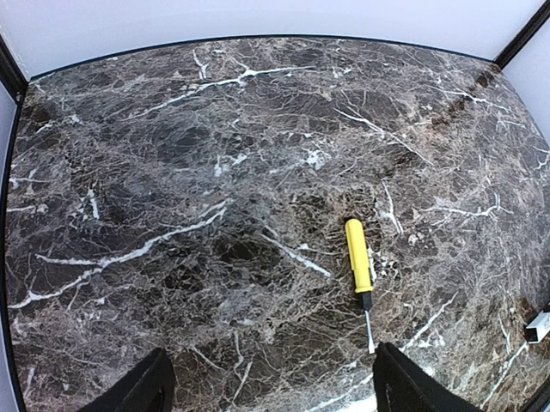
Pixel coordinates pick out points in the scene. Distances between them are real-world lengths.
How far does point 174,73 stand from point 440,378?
53.6cm

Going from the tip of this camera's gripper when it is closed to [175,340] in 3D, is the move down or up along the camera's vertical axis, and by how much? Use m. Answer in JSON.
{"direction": "down", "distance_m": 0.074}

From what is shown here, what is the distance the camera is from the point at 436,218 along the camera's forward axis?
1.168 ft

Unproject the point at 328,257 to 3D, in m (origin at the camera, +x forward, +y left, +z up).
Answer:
(0.312, -0.066, -0.054)

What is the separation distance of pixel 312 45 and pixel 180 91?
240 mm

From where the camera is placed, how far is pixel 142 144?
327 mm

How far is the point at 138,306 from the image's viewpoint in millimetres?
262

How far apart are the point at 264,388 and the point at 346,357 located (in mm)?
91

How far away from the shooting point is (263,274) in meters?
0.29

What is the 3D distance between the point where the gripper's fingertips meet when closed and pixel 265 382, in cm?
19.9

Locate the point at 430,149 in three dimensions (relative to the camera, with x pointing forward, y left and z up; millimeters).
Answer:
(400, -248, 88)

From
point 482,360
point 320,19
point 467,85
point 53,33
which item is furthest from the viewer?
point 467,85

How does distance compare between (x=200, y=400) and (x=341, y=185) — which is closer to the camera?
(x=200, y=400)

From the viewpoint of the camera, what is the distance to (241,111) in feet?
1.20

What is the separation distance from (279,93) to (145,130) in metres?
0.19

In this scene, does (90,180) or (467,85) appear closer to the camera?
(90,180)

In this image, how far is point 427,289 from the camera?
316 mm

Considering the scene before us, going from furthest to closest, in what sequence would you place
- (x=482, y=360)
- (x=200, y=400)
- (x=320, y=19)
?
(x=320, y=19) > (x=482, y=360) > (x=200, y=400)

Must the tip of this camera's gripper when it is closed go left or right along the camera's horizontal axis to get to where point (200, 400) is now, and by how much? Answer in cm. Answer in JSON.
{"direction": "left", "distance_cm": 6.7}

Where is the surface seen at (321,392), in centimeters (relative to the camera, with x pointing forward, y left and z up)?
(25.7, -5.5, -18.9)

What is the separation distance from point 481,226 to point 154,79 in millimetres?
527

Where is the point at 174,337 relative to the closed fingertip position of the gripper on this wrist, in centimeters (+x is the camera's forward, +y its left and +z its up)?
(16.4, 9.3, -7.2)

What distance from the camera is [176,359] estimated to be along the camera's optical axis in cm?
25.0

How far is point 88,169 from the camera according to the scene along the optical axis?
0.30 meters

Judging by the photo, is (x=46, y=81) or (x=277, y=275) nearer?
(x=277, y=275)

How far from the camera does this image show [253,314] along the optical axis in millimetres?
278

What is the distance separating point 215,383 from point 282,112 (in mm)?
328
